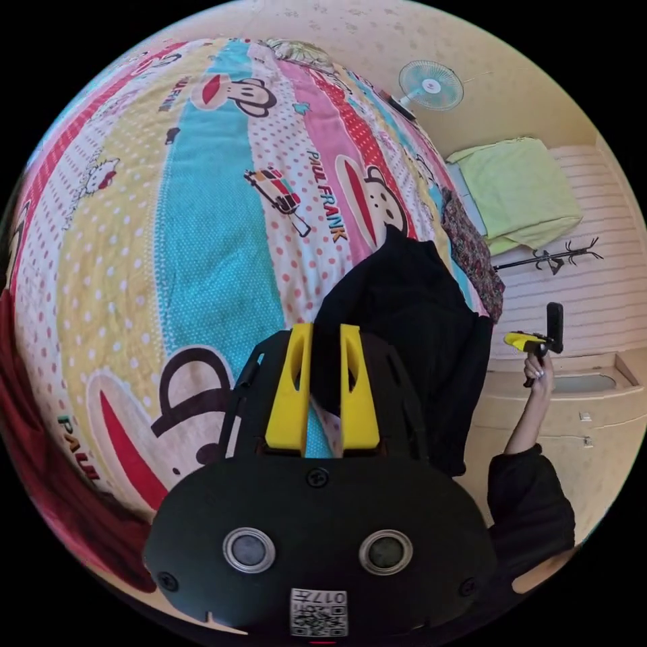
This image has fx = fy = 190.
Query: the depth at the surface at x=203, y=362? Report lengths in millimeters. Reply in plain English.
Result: The estimated depth of the surface at x=203, y=362 from the camera is 133 mm.
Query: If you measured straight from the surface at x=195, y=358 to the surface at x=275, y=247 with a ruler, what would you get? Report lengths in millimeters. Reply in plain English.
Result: Taking depth into account, the surface at x=195, y=358 and the surface at x=275, y=247 are 133 mm apart.
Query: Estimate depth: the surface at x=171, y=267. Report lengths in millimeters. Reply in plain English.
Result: The picture puts the surface at x=171, y=267 at a depth of 121 mm.
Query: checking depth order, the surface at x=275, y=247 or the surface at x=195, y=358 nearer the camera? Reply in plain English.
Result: Comparing the surface at x=275, y=247 and the surface at x=195, y=358, the smaller distance from the camera belongs to the surface at x=195, y=358.
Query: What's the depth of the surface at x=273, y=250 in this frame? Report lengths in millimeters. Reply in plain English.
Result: Seen from the camera, the surface at x=273, y=250 lies at a depth of 181 mm.
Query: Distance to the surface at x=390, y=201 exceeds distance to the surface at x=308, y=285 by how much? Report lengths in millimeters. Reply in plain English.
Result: How much farther the surface at x=390, y=201 is than the surface at x=308, y=285 from the camera: 116 mm.
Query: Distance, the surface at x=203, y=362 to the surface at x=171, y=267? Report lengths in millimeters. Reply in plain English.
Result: The direct distance between the surface at x=203, y=362 and the surface at x=171, y=267 works out to 85 mm.
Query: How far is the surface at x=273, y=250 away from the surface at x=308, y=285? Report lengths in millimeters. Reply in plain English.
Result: Between the surface at x=273, y=250 and the surface at x=308, y=285, the distance is 53 mm.
